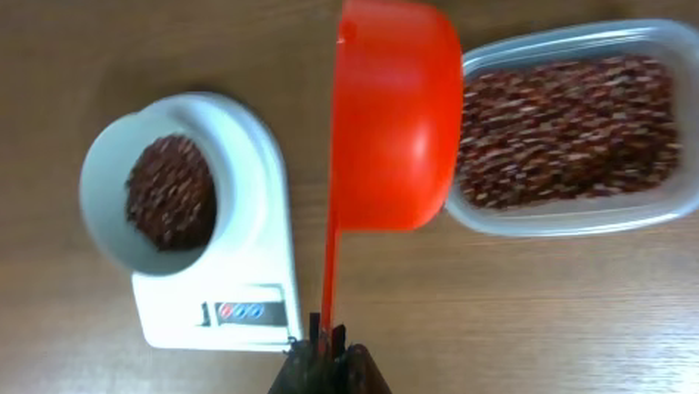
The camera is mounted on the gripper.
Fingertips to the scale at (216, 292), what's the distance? 342 millimeters
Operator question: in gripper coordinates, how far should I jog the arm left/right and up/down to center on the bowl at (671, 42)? 182 millimeters to the right / 38 millimeters up
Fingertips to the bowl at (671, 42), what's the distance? 274 millimeters
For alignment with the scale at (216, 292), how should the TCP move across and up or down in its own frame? 108 millimeters to the left / 181 millimeters down
